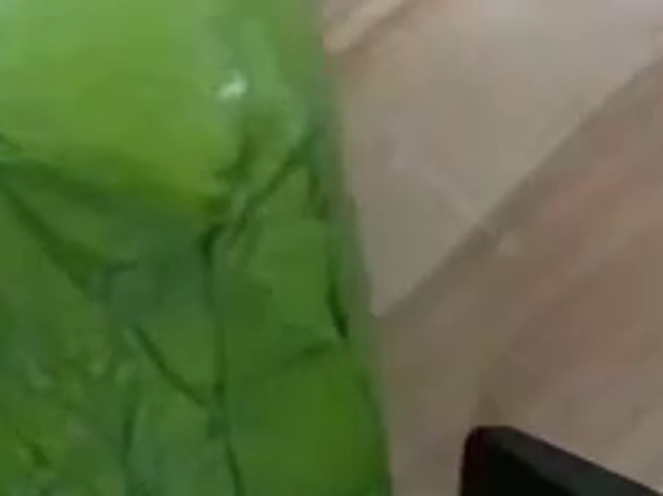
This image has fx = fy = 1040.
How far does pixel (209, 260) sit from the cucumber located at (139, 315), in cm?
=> 0.7 centimeters
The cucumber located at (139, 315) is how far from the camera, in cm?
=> 8.2 centimeters
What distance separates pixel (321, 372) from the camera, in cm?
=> 8.8 centimeters
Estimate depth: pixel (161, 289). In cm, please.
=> 8.2 centimeters
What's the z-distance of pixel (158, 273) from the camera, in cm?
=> 8.1 centimeters
